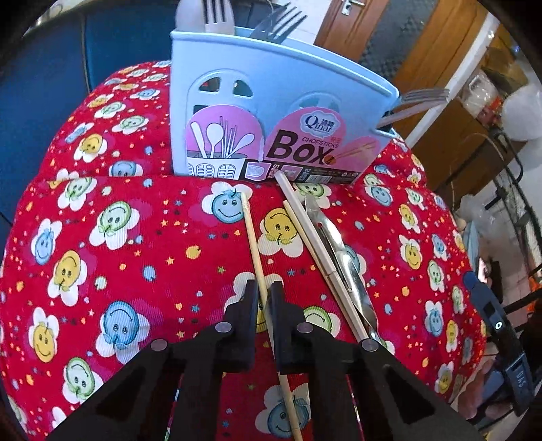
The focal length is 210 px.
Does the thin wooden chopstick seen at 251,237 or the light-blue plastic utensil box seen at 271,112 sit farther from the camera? The thin wooden chopstick.
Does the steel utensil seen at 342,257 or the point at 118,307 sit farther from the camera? The steel utensil seen at 342,257.
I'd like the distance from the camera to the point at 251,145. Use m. About 0.134 metres.
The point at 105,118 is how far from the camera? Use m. About 0.163 metres.
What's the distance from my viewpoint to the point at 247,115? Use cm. About 11.2 centimetres.
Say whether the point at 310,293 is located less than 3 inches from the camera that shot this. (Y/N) N.
